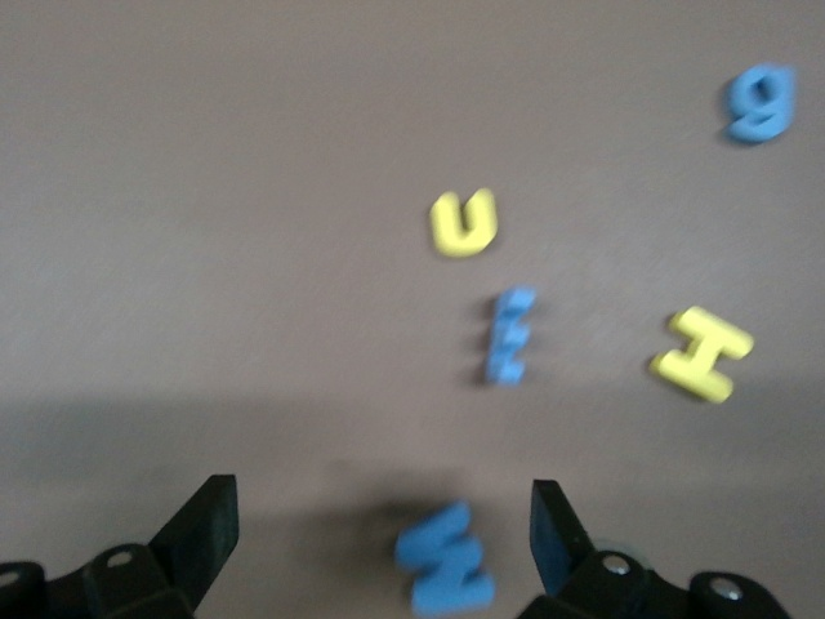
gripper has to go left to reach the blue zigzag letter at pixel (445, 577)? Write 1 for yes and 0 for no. 0
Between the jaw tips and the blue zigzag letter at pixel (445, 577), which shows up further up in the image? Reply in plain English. In the image, the jaw tips appear further up.
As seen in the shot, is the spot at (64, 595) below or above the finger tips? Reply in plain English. In the shot, the spot at (64, 595) is below the finger tips.
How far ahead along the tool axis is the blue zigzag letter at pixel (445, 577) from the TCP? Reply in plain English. Ignoring sideways offset, the blue zigzag letter at pixel (445, 577) is ahead of the fingertips along the gripper's pointing direction by 1.0 inches.
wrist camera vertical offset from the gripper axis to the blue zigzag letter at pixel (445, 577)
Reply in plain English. The up/down move of the end effector in its own frame that lines it up with the blue zigzag letter at pixel (445, 577) is 1.7 inches down.
